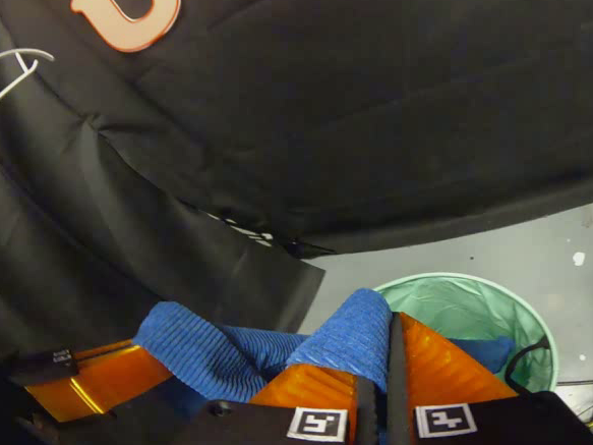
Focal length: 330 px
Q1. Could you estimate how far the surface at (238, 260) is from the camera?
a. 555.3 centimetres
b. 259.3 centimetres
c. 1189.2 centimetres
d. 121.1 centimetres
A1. d. 121.1 centimetres

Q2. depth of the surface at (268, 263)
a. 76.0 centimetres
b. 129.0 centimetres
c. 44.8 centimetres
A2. b. 129.0 centimetres

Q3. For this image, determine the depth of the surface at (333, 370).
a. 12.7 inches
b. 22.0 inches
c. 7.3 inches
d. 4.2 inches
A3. d. 4.2 inches

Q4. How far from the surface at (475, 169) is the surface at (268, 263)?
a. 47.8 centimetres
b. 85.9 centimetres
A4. b. 85.9 centimetres

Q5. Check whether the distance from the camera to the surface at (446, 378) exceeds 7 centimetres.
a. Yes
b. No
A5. a. Yes

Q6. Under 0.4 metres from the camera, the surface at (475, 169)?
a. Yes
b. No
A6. b. No

